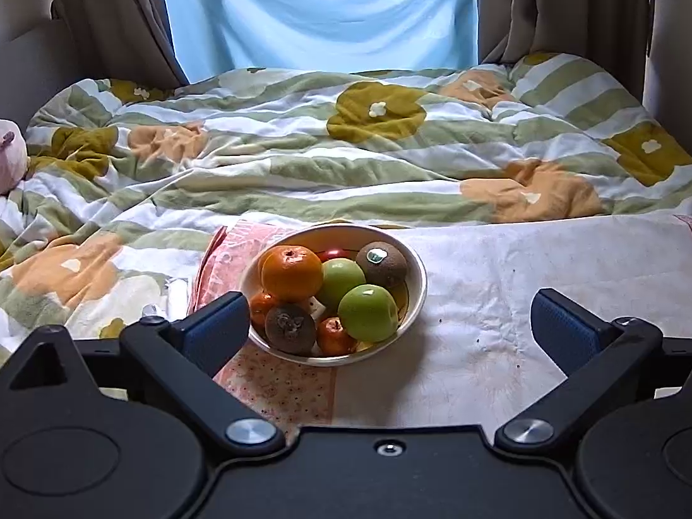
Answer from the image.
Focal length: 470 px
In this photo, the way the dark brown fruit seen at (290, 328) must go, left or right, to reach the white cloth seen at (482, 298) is right.
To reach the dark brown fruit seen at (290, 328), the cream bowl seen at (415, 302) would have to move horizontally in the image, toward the left.
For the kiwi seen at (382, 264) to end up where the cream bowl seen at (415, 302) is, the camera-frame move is 3.3 centimeters right, 3.4 centimeters down and 2.9 centimeters back.
